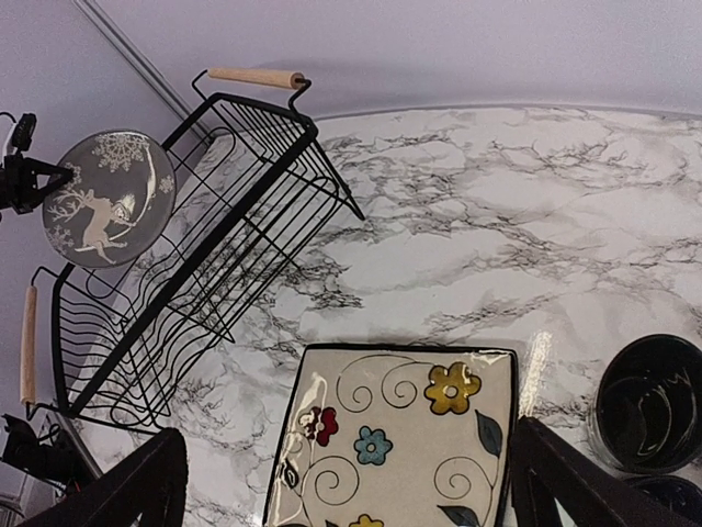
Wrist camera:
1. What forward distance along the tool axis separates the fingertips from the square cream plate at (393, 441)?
roughly 13.9 centimetres
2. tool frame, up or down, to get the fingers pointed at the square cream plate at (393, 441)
down
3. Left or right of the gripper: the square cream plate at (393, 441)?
right
